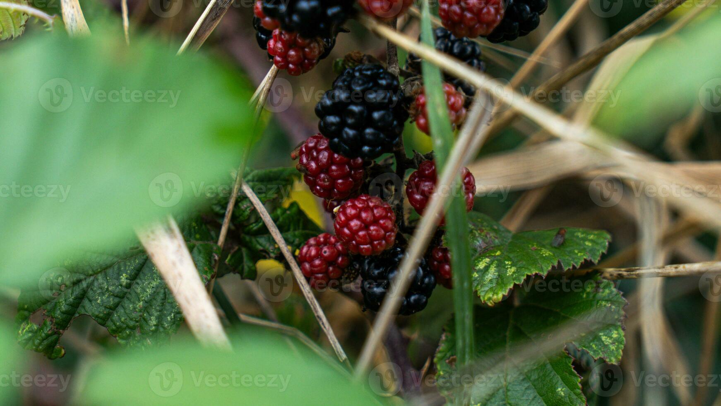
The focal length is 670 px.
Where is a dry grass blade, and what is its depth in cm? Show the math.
Location: (427, 225)
Endpoints: (357, 378), (485, 97)
Span in the image = √((485 − 357)² + (378 − 97)²) = 309 px
True span ≈ 5.9 cm
Depth = focal length × true span / span in the image = 670 × 5.9 / 309 = 12.8 cm
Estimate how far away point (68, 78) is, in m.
0.095
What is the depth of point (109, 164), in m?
0.091
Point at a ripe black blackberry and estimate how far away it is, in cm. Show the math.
Location: (363, 112)
Endpoints: (345, 155), (380, 66)
Span in the image = √((380 − 345)² + (155 − 66)²) = 96 px
True span ≈ 2.1 cm
Depth = focal length × true span / span in the image = 670 × 2.1 / 96 = 14.7 cm
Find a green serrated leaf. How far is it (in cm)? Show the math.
Location: (109, 296)
Endpoints: (17, 325), (212, 262)
Span in the image = √((212 − 17)² + (325 − 262)²) = 205 px
True span ≈ 5.1 cm
Depth = focal length × true span / span in the image = 670 × 5.1 / 205 = 16.7 cm
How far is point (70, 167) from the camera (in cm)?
9.2
